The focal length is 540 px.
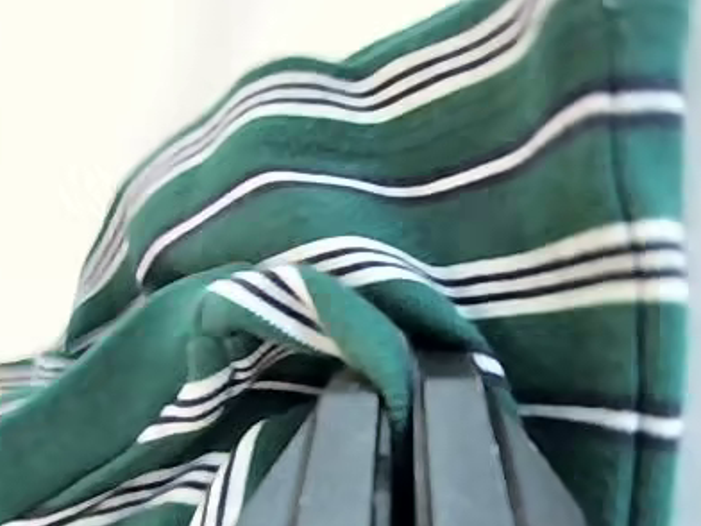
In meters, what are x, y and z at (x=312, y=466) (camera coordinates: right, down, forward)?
(-0.005, 0.024, 0.062)

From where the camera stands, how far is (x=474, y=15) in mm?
106

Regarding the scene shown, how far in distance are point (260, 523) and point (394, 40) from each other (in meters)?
0.10

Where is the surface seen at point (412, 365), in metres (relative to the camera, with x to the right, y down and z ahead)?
(0.009, 0.014, 0.074)

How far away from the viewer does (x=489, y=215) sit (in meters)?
0.10

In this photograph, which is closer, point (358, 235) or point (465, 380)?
point (465, 380)

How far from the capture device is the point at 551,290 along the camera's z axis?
85 mm

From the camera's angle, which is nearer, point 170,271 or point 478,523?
point 478,523

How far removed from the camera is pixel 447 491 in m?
0.06

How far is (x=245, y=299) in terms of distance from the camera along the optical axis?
9.3cm

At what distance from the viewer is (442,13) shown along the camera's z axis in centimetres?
11.1

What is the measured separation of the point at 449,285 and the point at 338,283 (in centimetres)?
2.1

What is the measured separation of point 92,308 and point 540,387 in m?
0.14

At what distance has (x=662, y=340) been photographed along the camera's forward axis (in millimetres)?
76

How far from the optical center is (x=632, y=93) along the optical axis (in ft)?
0.29

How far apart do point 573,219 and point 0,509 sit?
13.4 cm

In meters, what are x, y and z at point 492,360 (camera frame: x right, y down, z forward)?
(0.022, 0.015, 0.080)

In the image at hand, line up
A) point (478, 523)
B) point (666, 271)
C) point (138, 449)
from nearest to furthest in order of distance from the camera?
point (478, 523), point (666, 271), point (138, 449)

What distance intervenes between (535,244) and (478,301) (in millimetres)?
13

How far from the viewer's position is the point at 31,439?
11.9 centimetres

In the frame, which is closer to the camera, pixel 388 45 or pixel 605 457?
pixel 605 457

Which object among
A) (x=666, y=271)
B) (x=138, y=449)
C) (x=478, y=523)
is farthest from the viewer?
(x=138, y=449)

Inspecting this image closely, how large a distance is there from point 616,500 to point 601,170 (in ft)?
0.16
